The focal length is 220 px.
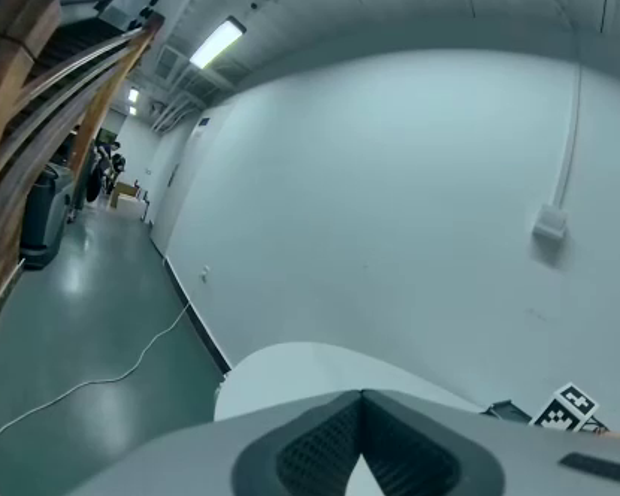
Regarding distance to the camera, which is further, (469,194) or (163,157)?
(163,157)

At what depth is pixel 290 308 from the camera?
3.346 feet

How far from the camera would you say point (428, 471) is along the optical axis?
4.5cm

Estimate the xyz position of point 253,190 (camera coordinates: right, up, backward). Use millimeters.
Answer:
(-377, 380, -1515)

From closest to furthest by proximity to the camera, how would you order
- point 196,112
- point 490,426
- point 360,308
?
point 490,426 → point 360,308 → point 196,112

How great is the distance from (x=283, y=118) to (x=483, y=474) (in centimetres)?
183.6

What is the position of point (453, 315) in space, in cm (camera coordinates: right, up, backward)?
(42.7, -19.9, -56.6)

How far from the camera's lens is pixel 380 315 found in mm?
728

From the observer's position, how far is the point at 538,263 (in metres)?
0.438

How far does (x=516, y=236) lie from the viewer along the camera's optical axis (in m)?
0.500

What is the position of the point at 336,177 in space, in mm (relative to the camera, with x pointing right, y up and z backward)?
(118, 333, -1044)

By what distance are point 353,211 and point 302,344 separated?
1.981ft

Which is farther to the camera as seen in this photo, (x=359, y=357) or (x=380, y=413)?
(x=359, y=357)

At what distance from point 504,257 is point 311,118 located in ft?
4.214

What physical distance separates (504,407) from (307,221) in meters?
1.022

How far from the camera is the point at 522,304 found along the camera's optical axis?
0.443 meters

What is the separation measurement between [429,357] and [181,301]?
2.095 m

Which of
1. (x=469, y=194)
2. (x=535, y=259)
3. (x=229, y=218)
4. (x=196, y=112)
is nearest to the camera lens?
(x=535, y=259)

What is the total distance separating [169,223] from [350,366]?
300.1 centimetres

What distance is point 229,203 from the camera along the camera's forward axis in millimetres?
1704

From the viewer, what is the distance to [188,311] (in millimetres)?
1800

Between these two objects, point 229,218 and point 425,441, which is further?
point 229,218

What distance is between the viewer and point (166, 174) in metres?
3.580
